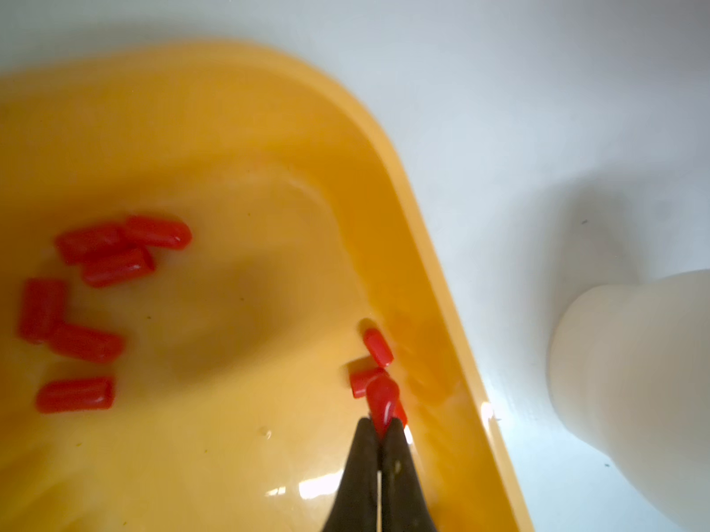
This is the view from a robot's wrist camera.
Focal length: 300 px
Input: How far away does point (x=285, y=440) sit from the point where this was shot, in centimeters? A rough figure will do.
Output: Looks like 15 centimeters.
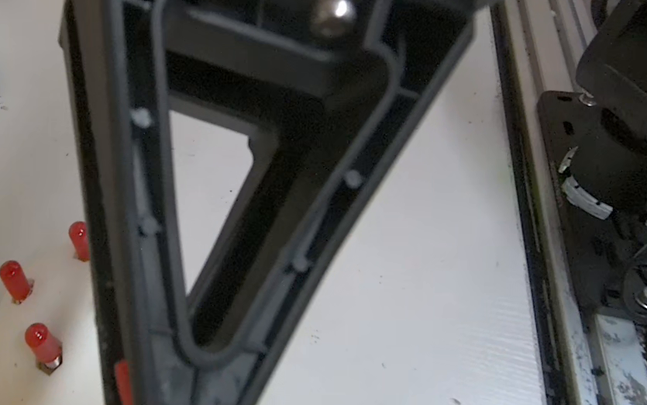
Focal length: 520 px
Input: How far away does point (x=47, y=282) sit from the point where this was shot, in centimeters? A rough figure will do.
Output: Looks like 25 centimeters.
